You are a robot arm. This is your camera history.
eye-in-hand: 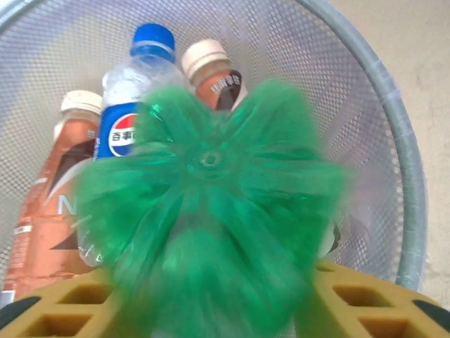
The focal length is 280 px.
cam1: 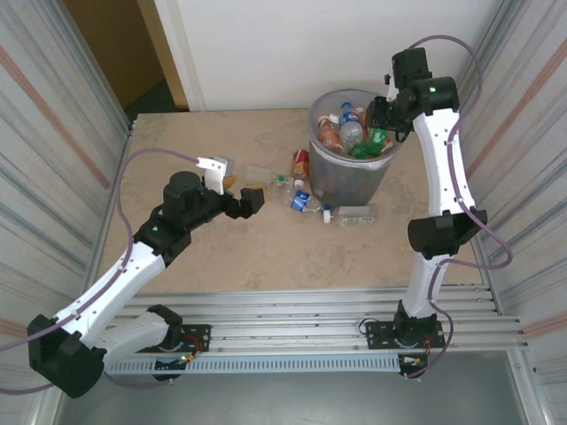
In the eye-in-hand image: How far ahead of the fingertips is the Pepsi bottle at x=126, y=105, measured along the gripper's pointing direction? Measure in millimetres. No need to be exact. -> 84 millimetres
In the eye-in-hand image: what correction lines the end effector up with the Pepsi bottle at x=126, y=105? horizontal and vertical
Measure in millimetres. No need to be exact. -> Left 56 millimetres, up 34 millimetres
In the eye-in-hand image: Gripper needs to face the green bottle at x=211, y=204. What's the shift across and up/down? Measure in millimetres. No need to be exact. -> Left 4 millimetres, up 30 millimetres
